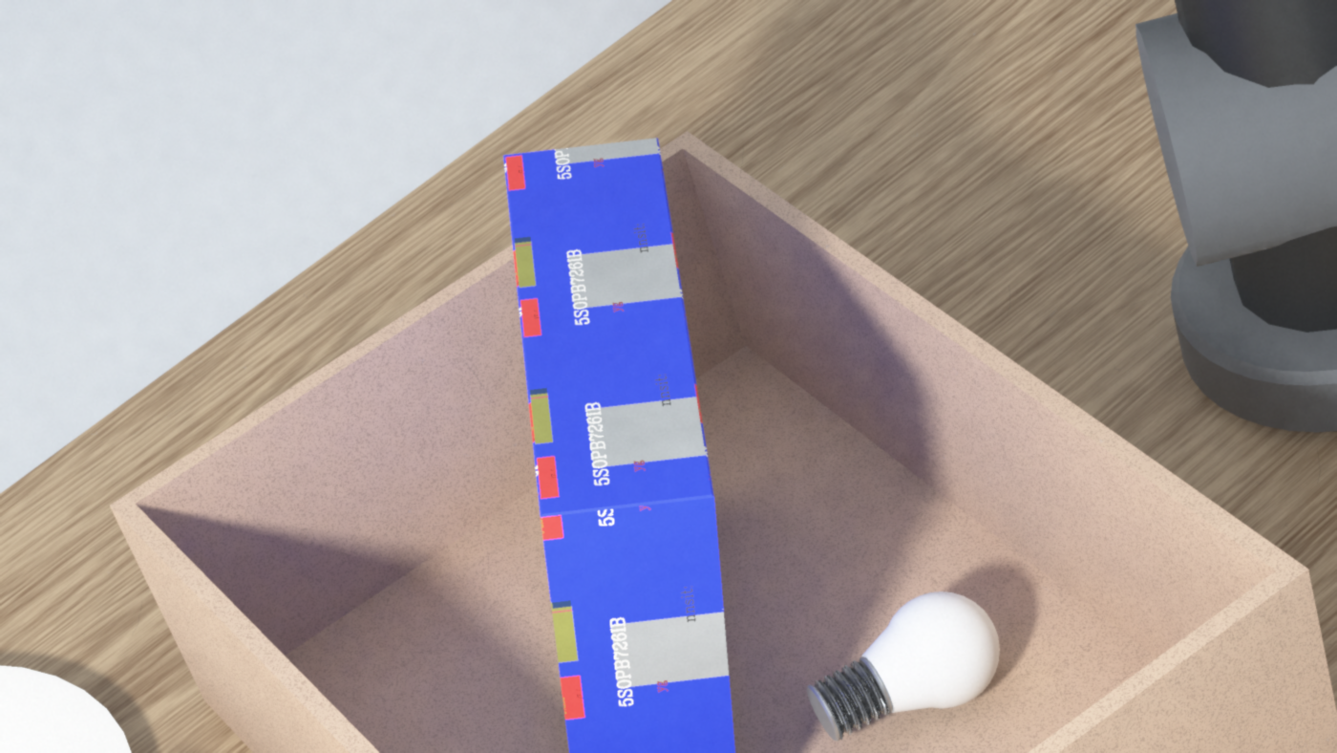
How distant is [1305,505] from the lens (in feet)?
5.088

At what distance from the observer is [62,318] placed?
3.006 meters

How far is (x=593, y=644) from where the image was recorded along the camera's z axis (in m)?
1.394

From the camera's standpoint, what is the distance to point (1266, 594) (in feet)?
4.444

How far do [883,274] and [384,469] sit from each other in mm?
239

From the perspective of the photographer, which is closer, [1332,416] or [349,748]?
[349,748]

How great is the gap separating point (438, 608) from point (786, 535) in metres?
0.155

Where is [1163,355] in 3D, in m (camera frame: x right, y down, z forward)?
(0.215, -0.009, 1.638)

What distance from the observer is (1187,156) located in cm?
150.0

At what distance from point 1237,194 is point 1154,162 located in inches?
9.10

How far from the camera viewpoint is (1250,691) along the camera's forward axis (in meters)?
1.372

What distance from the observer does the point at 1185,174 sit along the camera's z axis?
4.924 ft

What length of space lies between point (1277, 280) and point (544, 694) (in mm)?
350

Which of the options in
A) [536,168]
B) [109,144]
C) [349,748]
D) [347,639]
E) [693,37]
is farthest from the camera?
[109,144]

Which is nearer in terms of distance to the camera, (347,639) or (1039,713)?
(1039,713)

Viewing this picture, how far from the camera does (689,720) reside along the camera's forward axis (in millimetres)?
1424

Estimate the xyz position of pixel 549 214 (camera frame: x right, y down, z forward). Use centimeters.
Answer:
(-4.7, -6.4, 148.4)
